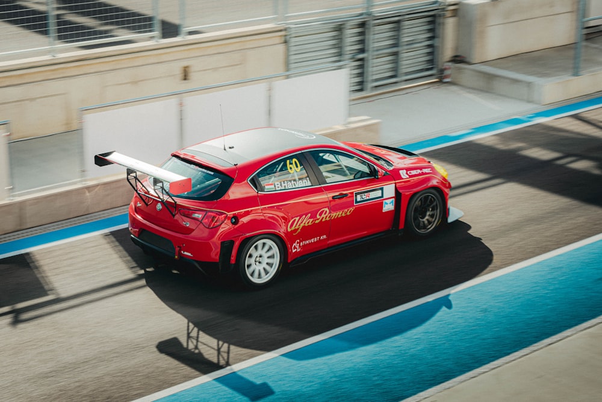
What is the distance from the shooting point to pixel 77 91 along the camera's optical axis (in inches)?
550

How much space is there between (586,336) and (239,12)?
10.7m

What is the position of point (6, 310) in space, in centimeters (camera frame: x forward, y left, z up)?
(816, 312, -116)

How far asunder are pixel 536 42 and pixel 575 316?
13.9 m

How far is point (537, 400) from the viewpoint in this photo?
6.48m

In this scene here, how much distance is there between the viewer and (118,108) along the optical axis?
1095cm

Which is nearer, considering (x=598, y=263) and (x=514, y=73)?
(x=598, y=263)

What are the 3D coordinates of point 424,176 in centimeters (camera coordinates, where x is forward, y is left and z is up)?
(965, -155, 30)

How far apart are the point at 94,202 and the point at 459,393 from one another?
634 cm

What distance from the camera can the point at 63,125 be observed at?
1403 centimetres

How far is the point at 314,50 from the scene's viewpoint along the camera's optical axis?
56.3ft

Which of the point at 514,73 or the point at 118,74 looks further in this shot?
the point at 514,73

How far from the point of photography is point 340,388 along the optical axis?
6.74 meters

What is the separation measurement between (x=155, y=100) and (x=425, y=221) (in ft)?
21.1

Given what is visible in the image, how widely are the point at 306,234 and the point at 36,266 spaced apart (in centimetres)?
333

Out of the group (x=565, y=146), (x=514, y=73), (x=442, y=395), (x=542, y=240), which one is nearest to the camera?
(x=442, y=395)

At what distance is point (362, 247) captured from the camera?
32.0 ft

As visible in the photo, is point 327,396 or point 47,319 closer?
point 327,396

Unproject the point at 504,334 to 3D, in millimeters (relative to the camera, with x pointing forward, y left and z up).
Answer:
(7633, -2019, -1318)

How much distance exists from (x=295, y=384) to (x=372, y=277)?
2.38 metres

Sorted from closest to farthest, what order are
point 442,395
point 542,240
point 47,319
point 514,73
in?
point 442,395
point 47,319
point 542,240
point 514,73

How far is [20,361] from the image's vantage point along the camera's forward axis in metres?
7.19

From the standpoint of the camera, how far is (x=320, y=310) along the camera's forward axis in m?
8.13
